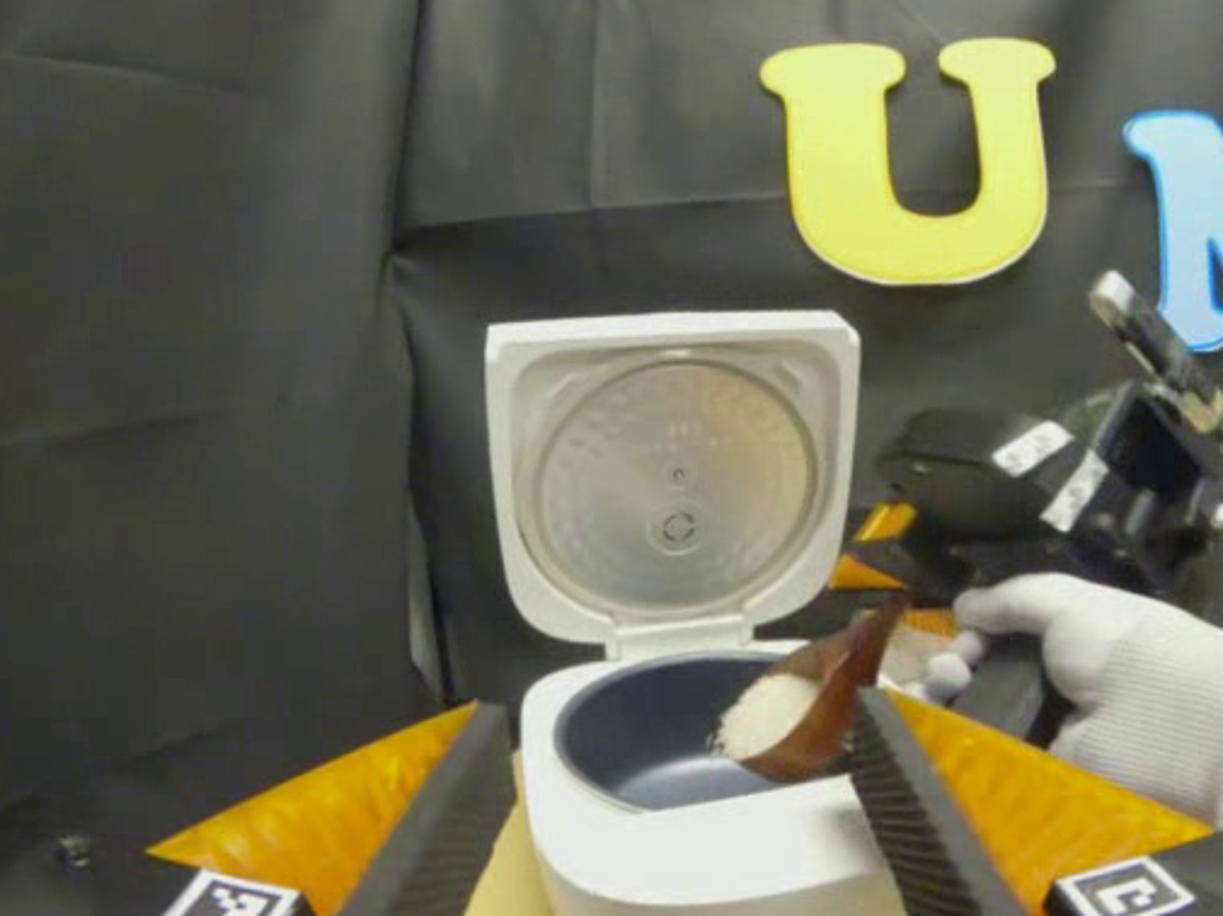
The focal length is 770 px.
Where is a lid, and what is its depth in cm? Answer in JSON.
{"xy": [664, 413], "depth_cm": 50.5}
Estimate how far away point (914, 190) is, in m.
0.851
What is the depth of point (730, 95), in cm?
90.7
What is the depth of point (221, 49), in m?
0.733
